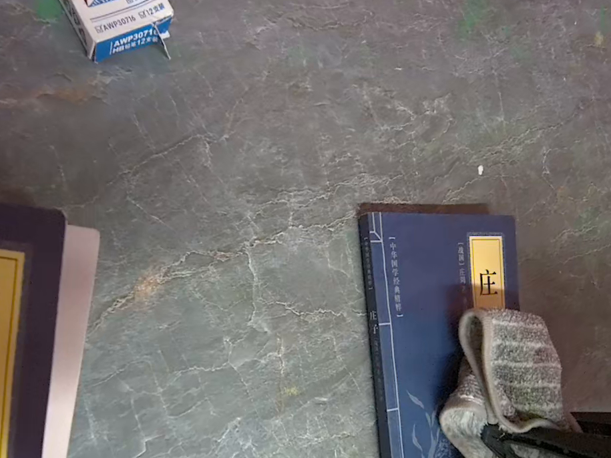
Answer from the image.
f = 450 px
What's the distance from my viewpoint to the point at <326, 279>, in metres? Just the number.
0.284

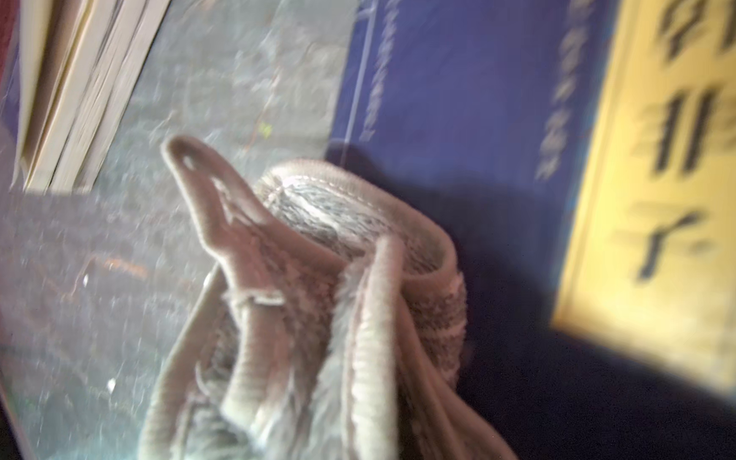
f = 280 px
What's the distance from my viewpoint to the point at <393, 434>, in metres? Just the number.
0.049

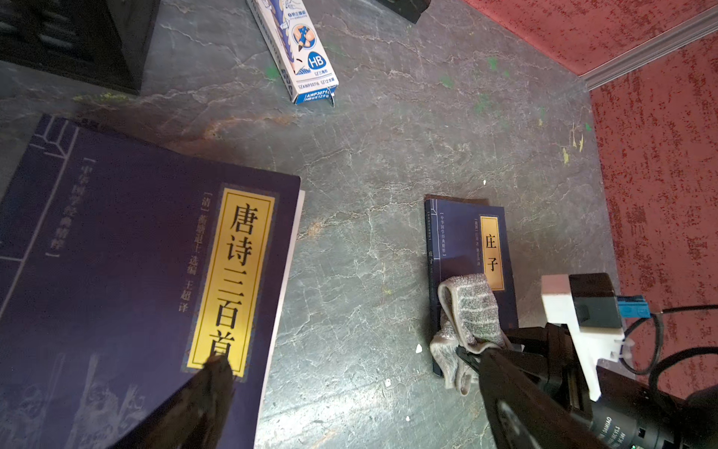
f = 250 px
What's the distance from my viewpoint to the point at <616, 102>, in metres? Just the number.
0.626

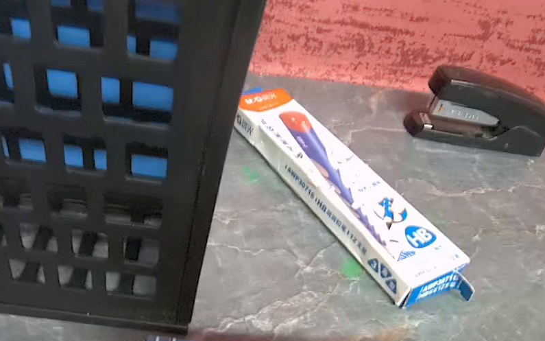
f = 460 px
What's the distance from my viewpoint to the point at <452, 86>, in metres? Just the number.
0.383

